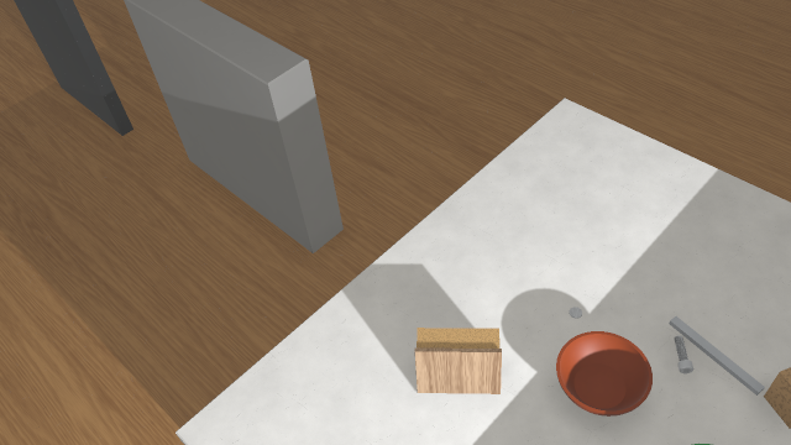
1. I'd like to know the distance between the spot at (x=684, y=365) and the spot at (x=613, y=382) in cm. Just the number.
9.7
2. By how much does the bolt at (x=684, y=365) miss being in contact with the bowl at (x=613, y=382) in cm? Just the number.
5.8
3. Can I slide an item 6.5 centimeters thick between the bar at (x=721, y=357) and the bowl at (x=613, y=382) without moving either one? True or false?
true
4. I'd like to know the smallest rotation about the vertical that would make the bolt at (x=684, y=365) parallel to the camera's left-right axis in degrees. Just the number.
87
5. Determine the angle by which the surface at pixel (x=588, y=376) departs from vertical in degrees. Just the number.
90
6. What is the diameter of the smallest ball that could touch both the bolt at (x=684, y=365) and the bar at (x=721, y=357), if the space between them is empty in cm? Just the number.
1.0
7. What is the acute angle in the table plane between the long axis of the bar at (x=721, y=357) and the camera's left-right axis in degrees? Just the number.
54
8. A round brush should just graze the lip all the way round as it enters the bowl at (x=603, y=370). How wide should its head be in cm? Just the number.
11.3
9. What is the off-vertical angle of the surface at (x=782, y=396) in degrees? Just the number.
0
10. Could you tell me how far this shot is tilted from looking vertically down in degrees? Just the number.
42
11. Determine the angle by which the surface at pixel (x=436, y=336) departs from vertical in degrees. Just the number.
90
